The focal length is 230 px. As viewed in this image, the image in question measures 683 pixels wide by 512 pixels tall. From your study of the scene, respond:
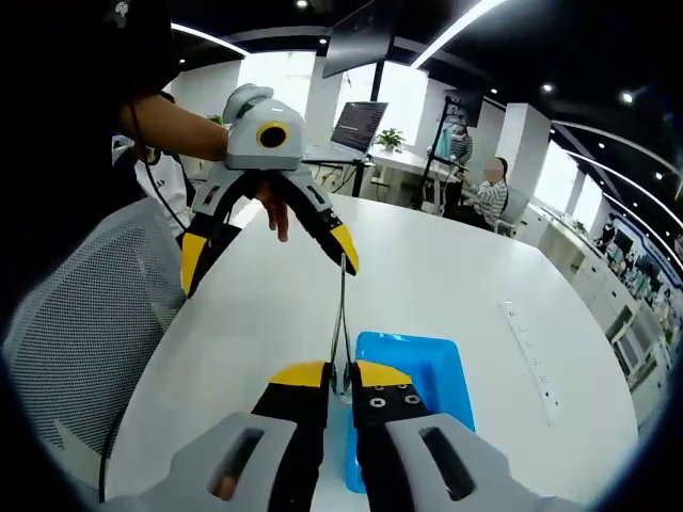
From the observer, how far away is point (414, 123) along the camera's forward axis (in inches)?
137.84

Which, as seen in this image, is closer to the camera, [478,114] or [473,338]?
[473,338]

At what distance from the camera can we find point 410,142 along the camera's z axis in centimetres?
370.5

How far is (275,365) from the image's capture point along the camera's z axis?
0.767 feet

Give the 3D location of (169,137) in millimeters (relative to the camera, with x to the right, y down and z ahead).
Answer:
(-215, -154, 185)

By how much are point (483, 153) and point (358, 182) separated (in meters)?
3.92

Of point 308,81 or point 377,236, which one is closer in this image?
point 377,236

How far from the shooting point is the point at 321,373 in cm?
9.2

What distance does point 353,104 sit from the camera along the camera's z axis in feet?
2.76

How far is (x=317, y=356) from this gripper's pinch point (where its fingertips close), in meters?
0.14

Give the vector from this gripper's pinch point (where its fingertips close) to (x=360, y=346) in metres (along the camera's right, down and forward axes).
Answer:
(0.014, 0.027, 0.096)

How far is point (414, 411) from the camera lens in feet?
0.21

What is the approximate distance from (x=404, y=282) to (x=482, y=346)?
188 millimetres

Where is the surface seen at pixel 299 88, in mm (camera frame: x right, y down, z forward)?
(-812, -3227, 3246)

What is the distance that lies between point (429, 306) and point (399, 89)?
4.40 metres

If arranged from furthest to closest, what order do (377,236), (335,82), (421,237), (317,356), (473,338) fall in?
1. (335,82)
2. (421,237)
3. (377,236)
4. (473,338)
5. (317,356)

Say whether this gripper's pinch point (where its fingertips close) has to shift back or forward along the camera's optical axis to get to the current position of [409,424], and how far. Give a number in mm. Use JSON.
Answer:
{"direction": "back", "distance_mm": 71}

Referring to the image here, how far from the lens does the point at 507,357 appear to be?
28.0 cm

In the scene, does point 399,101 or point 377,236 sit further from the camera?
point 399,101

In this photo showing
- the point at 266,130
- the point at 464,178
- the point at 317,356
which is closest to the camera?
the point at 266,130

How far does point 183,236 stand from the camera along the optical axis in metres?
0.71

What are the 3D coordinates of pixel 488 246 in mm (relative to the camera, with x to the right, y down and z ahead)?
(491, -47, 650)

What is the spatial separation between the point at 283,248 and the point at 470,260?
468 mm

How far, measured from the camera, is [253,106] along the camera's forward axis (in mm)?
157

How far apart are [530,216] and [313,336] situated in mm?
3473

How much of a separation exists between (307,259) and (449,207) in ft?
6.85

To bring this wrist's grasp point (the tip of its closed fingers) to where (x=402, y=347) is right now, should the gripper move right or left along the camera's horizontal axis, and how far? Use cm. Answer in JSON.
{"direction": "right", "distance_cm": 6.5}
